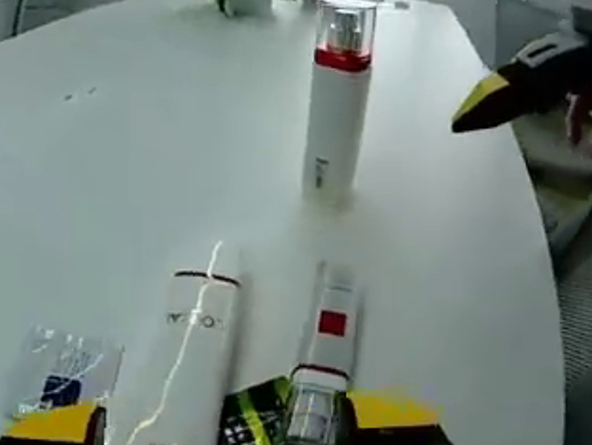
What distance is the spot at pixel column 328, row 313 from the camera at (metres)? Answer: 0.225 metres.
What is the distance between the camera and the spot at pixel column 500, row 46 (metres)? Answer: 1.408 metres.
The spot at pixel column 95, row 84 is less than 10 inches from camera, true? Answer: No.
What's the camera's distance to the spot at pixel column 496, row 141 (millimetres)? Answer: 501 millimetres.
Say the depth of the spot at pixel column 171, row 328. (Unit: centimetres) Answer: 21.1 centimetres.
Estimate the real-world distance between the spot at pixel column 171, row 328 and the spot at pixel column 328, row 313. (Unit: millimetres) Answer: 89 millimetres.
